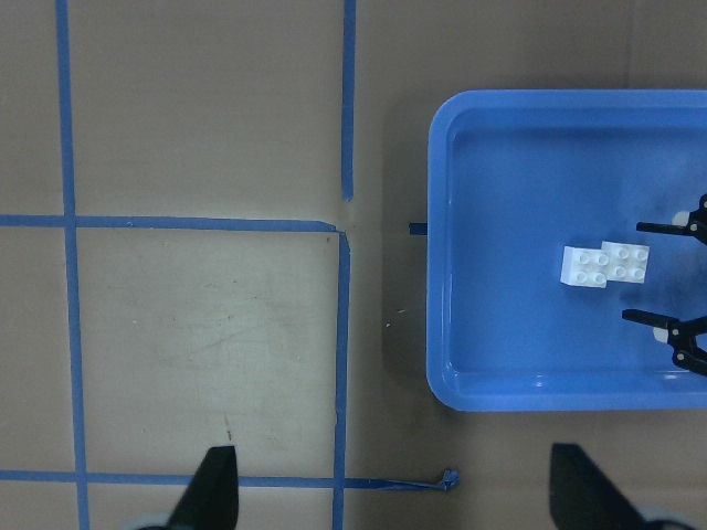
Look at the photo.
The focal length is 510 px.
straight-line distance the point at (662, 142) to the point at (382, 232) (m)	0.252
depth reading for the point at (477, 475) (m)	0.477
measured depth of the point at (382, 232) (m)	0.449
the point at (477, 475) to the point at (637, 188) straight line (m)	0.296
